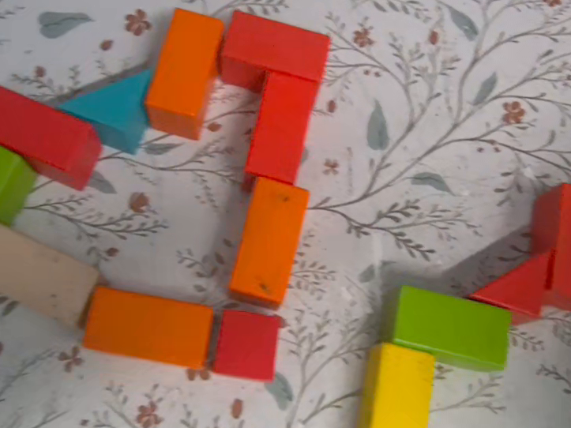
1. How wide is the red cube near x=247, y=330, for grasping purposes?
approximately 29 mm
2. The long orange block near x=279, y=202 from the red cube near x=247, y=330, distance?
approximately 65 mm
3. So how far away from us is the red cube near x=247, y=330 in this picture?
approximately 263 mm
